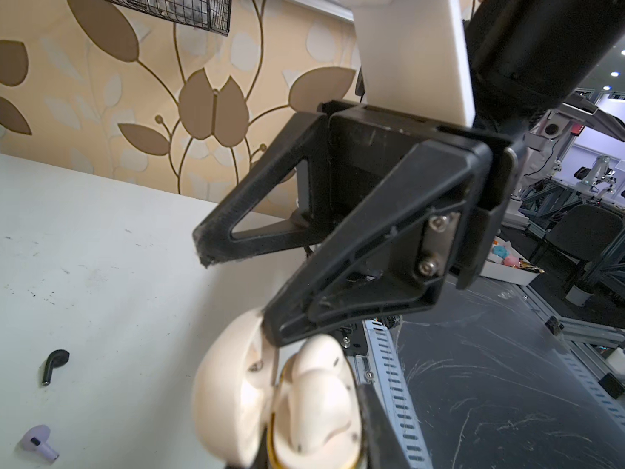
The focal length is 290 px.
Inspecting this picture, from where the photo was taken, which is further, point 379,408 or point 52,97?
point 52,97

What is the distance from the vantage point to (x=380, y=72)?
0.406ft

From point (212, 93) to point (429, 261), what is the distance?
644 millimetres

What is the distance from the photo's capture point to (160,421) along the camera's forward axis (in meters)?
0.272

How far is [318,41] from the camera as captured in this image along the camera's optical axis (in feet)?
1.909

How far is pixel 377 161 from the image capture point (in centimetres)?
12.3

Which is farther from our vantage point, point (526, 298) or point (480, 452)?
point (526, 298)

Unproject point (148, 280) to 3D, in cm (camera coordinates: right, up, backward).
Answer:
(-23.5, -6.2, -41.5)

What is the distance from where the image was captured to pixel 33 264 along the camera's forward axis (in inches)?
15.29

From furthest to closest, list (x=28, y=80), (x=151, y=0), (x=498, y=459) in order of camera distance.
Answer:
(x=28, y=80) > (x=151, y=0) > (x=498, y=459)

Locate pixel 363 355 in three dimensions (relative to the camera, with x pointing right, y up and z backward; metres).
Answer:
(0.072, -0.157, -0.394)

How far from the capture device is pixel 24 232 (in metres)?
0.433

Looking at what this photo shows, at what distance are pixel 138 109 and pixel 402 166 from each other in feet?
2.350

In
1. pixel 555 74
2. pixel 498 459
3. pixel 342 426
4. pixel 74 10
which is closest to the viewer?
pixel 342 426

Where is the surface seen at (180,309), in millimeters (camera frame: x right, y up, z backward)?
(-177, -94, -385)

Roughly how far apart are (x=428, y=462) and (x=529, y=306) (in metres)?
0.491

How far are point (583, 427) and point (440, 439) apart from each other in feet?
0.796

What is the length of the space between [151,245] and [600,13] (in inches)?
21.27

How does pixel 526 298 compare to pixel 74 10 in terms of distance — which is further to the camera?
pixel 526 298

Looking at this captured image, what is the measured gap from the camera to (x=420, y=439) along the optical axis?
1.037 feet

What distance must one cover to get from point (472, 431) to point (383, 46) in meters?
0.404

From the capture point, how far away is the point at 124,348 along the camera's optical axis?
32.4cm

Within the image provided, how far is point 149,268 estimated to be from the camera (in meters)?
0.436
